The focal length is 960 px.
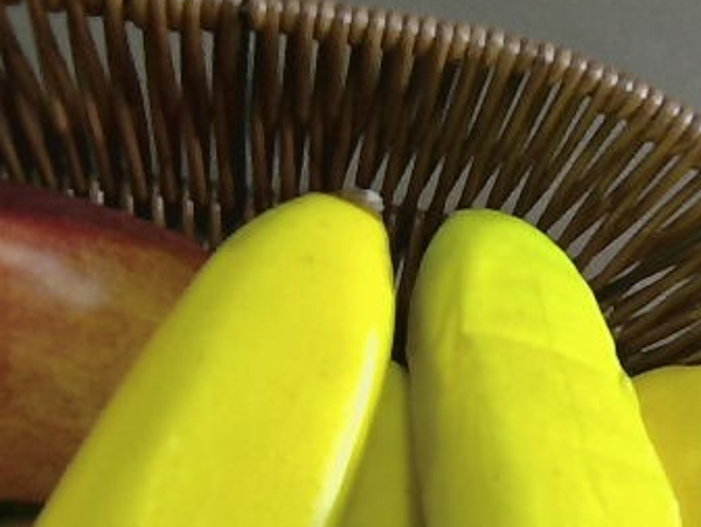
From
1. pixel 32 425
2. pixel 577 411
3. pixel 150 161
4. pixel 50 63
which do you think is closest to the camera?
pixel 577 411

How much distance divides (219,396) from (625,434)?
56mm

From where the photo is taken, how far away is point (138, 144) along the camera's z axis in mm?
207

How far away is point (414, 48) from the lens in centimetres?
18.2

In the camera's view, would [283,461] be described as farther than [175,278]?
No

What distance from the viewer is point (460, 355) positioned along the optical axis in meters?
0.138

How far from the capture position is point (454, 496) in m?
0.126

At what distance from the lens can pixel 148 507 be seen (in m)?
0.123

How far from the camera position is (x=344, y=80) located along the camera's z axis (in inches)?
7.46

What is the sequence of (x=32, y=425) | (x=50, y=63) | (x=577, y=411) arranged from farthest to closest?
(x=50, y=63)
(x=32, y=425)
(x=577, y=411)

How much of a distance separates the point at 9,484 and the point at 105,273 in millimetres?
38

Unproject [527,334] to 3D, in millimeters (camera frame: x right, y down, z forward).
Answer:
(26, 10, 138)

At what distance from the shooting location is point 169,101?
19.7 centimetres

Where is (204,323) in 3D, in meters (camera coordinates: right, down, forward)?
(-0.021, 0.009, 0.141)

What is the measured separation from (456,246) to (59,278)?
0.066 meters

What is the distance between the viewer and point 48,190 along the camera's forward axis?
0.184 metres

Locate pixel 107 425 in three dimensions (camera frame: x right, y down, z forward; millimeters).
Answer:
(-33, 22, 135)

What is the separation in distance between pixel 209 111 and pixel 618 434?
4.33 inches

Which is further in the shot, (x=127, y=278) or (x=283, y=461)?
(x=127, y=278)

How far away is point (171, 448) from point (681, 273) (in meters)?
0.126

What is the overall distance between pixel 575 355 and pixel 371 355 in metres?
0.030

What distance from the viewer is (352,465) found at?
134 mm

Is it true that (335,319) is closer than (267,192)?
Yes
